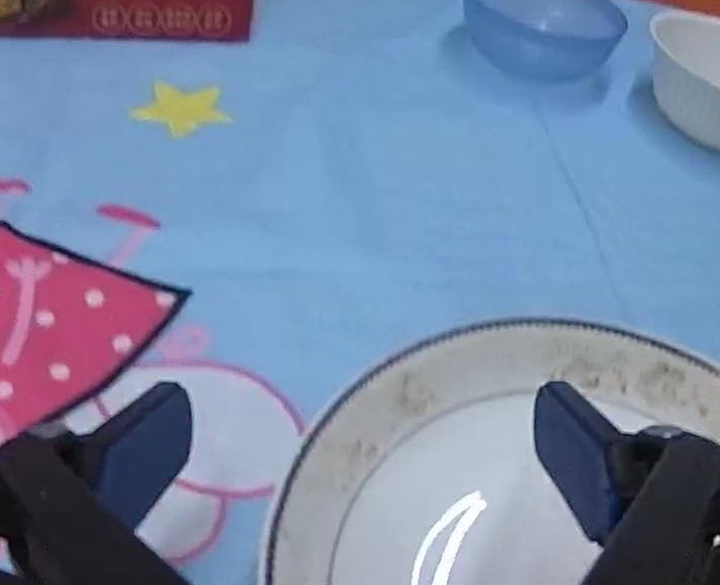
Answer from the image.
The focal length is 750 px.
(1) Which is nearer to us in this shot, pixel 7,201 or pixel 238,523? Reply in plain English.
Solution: Measured from the camera, the closer of pixel 7,201 and pixel 238,523 is pixel 238,523.
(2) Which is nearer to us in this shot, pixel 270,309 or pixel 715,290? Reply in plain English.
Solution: Measured from the camera, the closer of pixel 270,309 and pixel 715,290 is pixel 270,309.
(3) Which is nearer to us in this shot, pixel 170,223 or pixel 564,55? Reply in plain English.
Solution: Measured from the camera, the closer of pixel 170,223 and pixel 564,55 is pixel 170,223.
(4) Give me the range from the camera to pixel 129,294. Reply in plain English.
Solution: The z-distance from the camera to pixel 129,294 is 25.8 cm.
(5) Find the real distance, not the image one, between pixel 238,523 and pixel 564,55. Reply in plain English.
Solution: As the crow flies, pixel 238,523 to pixel 564,55 is 29.6 cm.
